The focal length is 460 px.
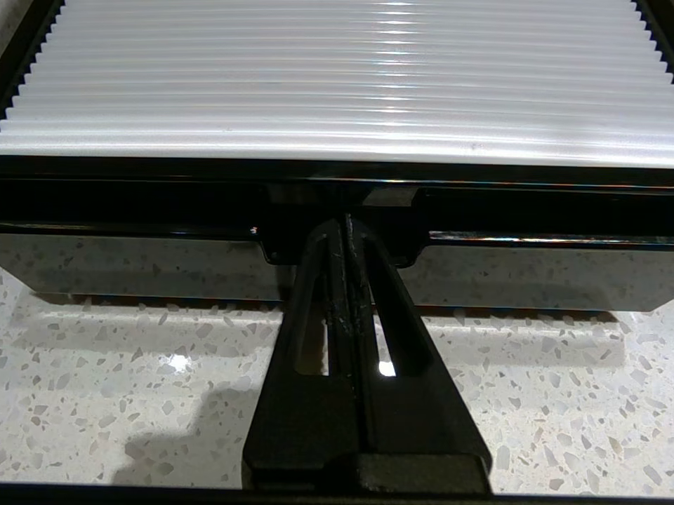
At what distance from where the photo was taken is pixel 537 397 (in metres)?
0.16

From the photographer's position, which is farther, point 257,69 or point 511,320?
point 511,320

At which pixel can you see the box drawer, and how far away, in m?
[135, 271], 0.138 m

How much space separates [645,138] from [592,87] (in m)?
0.02

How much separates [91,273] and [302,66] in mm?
92

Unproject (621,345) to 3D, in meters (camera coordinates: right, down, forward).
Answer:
(0.101, 0.033, 0.168)

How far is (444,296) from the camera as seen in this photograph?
15.3 cm

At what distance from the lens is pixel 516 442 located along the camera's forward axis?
0.488 feet

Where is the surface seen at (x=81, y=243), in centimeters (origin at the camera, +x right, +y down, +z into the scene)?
(-7.3, -0.2, 12.5)

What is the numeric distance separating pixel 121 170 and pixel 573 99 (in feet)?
0.41

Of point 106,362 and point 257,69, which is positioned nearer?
point 257,69

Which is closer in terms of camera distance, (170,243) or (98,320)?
(170,243)

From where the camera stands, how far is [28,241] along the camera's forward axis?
123 mm

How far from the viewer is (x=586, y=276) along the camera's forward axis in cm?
13.8

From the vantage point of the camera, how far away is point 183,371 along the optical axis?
0.508 feet

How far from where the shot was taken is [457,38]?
14.3 cm

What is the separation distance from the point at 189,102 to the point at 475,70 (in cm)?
8.3

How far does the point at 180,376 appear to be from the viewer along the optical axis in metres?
0.15
